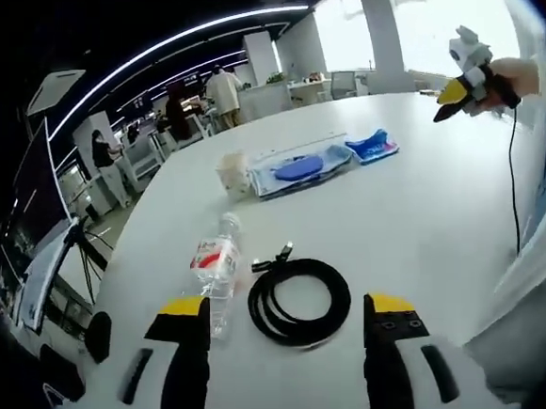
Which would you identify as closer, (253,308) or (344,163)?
(253,308)

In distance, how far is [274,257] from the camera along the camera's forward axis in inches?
9.87

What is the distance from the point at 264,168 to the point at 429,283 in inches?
14.98

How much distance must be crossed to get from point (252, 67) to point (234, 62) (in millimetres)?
677

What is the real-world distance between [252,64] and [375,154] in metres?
5.950

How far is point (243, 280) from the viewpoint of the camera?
233mm

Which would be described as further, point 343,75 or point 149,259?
point 343,75

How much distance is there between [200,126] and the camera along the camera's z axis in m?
2.368

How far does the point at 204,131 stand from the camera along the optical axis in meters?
2.469

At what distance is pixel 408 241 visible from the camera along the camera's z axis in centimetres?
20.4

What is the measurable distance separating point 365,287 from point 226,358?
166 mm

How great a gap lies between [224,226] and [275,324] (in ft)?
0.455

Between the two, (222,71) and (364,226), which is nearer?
(364,226)

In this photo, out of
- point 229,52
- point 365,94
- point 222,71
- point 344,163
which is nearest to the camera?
point 344,163

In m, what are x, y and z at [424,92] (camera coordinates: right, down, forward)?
(1.152, -0.897, 1.023)

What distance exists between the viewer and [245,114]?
5.473ft

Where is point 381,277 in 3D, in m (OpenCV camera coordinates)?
(0.117, 0.079, 0.181)

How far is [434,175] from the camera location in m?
0.282

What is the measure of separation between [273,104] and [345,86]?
174.0 cm

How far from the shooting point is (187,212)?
1.338ft

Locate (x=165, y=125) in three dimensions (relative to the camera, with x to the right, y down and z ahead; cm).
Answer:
(-139.6, -101.4, 213.6)

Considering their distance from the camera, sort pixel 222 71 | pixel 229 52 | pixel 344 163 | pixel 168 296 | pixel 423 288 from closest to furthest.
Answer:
pixel 423 288 → pixel 168 296 → pixel 344 163 → pixel 222 71 → pixel 229 52

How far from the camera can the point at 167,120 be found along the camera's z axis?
2.110m
